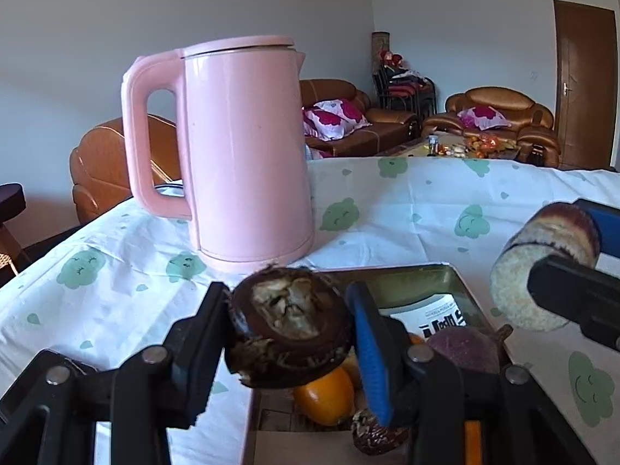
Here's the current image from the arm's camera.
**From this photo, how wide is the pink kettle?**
Roughly 175 mm.

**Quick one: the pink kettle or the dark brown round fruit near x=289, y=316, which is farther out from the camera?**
The pink kettle.

